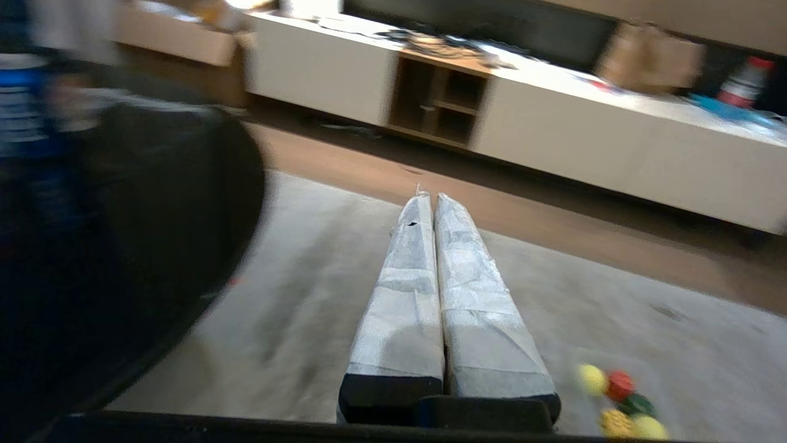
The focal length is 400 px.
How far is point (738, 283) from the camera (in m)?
1.361
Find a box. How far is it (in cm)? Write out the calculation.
Pixel: (181, 51)
Endpoints: (115, 34), (243, 73)
Size in the image = √((243 − 115)² + (73 − 34)²) = 134 px
Physical size ≈ 53.1 cm
Distance from the camera = focal length × physical size ÷ size in the image = 400 × 53.1 ÷ 134 = 158.5 cm
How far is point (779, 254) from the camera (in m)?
1.568
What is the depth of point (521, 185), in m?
1.653
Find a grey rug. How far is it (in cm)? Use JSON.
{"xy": [255, 367], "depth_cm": 81.3}
